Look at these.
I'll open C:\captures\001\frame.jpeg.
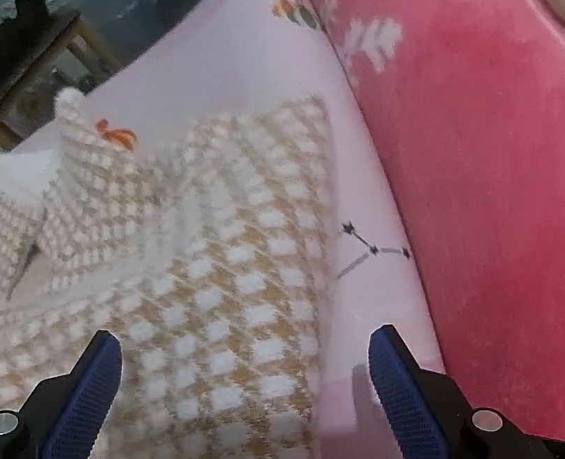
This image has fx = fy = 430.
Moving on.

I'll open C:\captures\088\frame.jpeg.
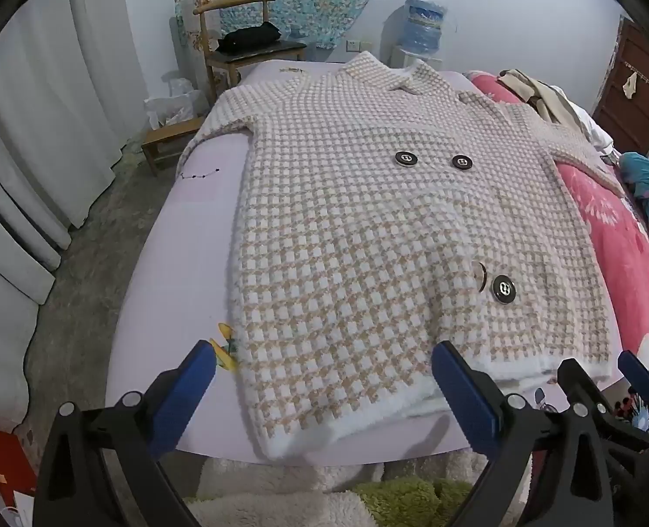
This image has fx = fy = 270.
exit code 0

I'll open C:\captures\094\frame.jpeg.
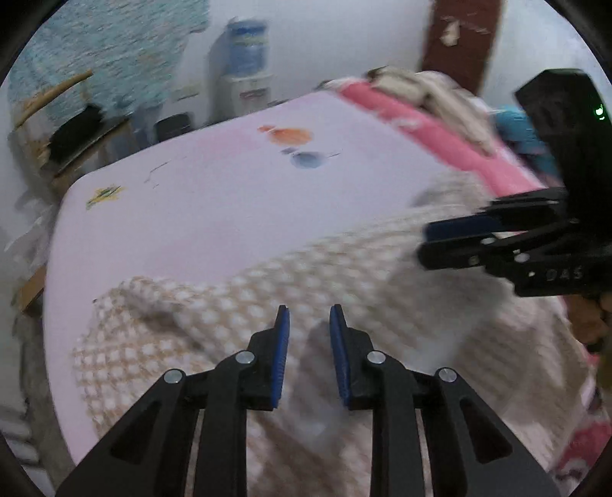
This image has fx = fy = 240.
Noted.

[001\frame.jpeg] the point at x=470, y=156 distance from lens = 15.0 cm
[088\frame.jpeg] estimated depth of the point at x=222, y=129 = 33.4 cm
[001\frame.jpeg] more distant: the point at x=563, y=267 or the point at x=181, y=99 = The point at x=181, y=99
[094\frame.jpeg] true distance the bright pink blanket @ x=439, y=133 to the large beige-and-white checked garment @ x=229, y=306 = 43.7 cm
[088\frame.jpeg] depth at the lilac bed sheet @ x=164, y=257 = 23.3 cm
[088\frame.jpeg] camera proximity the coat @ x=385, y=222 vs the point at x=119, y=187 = The coat @ x=385, y=222
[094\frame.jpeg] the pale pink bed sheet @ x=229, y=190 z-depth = 24.8 cm
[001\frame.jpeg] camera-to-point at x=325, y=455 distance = 13.7 cm
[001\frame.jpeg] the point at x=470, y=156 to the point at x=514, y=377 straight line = 8.1 cm
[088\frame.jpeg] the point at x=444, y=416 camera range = 17.2 cm
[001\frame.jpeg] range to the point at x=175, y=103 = 29.7 cm
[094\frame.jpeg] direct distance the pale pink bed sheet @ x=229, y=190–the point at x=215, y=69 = 145.7 cm
